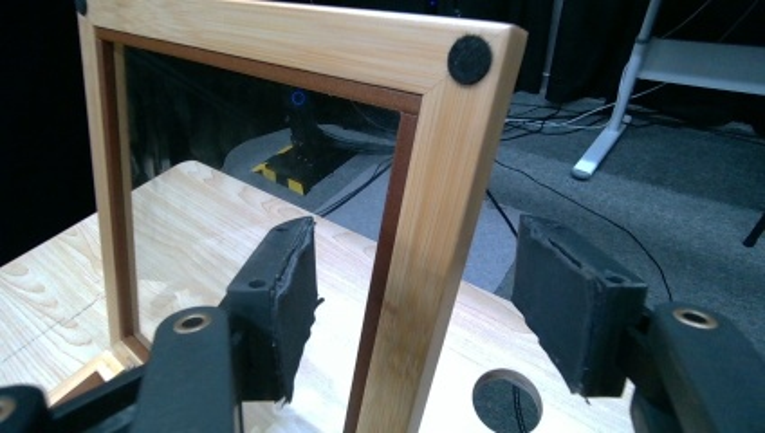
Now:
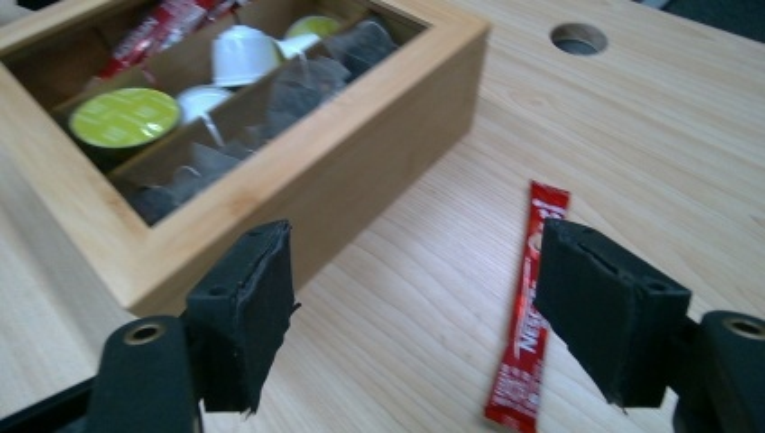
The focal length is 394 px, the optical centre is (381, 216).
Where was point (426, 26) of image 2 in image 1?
out of view
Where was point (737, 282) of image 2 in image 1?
out of view
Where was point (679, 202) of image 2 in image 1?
out of view
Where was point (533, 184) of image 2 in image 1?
out of view
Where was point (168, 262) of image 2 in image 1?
out of view
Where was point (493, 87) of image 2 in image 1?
out of view
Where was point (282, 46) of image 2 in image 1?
out of view
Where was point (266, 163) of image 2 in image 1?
out of view
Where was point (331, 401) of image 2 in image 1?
out of view
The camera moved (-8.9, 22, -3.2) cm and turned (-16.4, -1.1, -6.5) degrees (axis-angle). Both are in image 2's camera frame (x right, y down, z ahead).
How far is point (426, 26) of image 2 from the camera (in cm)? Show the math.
In image 1: out of view, so can't triangulate
Depth by eye ≈ 23.2 cm
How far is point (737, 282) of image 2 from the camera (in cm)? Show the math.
In image 1: out of view, so can't triangulate
Depth by eye ≈ 22.4 cm
